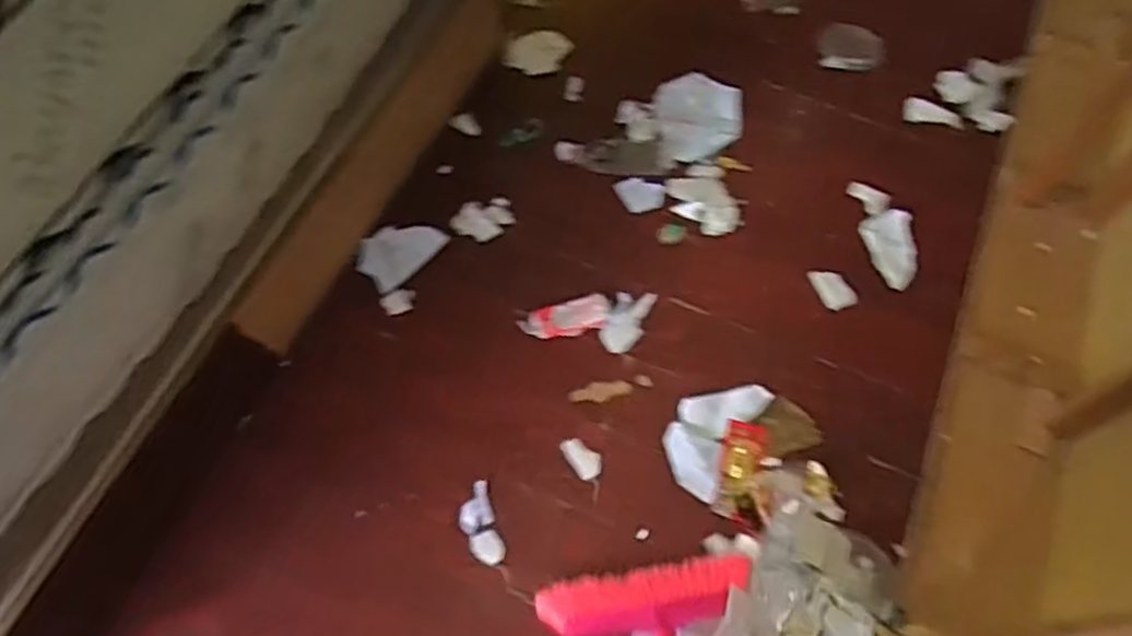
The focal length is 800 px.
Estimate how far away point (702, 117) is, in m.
1.749
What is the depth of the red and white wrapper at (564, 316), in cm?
152.6
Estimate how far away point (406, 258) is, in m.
1.552
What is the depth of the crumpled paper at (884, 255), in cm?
163.8
